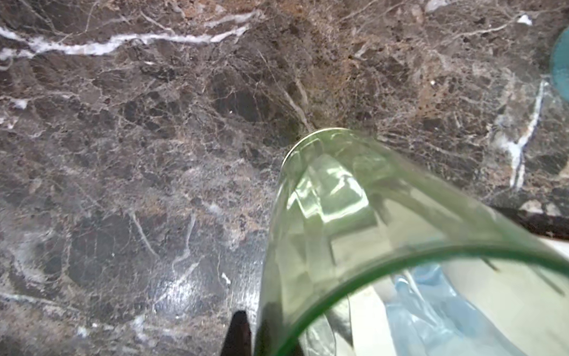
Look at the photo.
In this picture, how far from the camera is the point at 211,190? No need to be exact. about 0.26 m
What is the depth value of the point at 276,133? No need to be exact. about 0.25 m
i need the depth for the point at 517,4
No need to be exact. about 0.24 m
